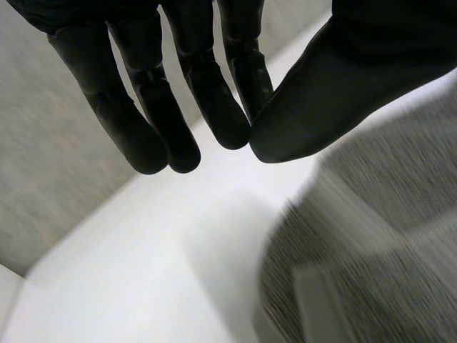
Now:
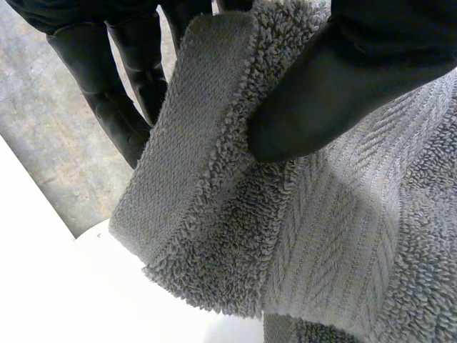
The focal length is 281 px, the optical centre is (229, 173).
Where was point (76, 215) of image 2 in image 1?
[17, 253]
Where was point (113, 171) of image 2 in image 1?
[45, 195]
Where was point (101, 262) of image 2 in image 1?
[58, 299]
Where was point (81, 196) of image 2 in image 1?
[15, 232]
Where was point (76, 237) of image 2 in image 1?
[23, 274]
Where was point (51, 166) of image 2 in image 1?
out of view
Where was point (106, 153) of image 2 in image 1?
[29, 178]
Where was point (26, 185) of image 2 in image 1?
out of view
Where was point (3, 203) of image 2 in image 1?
out of view
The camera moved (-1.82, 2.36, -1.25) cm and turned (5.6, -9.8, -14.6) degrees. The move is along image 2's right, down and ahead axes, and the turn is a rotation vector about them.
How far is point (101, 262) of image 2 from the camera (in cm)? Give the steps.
Match in image 1: (58, 299)
Lens distortion: small
Without the rotation = (58, 299) rotated by (-5.6, 9.8, 14.6) degrees = (85, 280)
Parallax in y = 280 - 262 = 18 px
Pixels from centre = 280 - 173 = 107 px
Depth = (focal length * move down - pixels from centre * move ahead) / parallax = (281 * 2.36 - 107 * (-1.25)) / 18 = (663.16 - (-133.75)) / 18 = 796.91 / 18 = 44.3 cm
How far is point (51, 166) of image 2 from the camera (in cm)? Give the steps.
Match in image 1: out of view, so can't triangulate
Estimated depth: about 59.9 cm
